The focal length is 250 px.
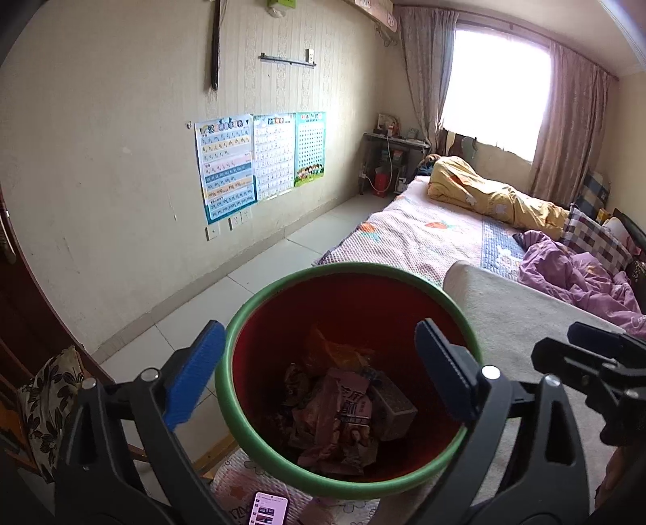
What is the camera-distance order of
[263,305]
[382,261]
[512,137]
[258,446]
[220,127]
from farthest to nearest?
1. [512,137]
2. [220,127]
3. [382,261]
4. [263,305]
5. [258,446]

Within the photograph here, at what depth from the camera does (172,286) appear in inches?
46.61

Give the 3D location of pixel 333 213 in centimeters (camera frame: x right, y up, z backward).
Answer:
(11.4, 38.3, -230.0)

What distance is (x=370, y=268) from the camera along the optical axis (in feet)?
0.891

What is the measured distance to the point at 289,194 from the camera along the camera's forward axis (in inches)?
69.96

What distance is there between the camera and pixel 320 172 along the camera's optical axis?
79.18 inches

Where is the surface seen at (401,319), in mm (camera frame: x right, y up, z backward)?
(95, -77, -272)

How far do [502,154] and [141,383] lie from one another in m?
2.945

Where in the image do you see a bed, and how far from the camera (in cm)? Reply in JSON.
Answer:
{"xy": [424, 230], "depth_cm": 114.0}

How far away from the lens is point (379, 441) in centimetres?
24.1

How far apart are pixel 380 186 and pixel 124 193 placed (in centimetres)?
243.9

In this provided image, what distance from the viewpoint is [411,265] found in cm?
90.6

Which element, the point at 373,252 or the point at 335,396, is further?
the point at 373,252

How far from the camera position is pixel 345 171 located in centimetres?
233.3

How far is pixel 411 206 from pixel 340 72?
1.320 meters

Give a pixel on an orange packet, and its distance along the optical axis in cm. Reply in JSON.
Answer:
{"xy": [339, 351], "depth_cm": 29.5}

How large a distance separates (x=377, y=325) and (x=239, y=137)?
1.284m

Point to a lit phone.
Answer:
(269, 509)

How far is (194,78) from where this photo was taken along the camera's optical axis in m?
0.817

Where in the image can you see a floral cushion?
(49, 396)

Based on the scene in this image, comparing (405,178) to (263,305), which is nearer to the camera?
(263,305)
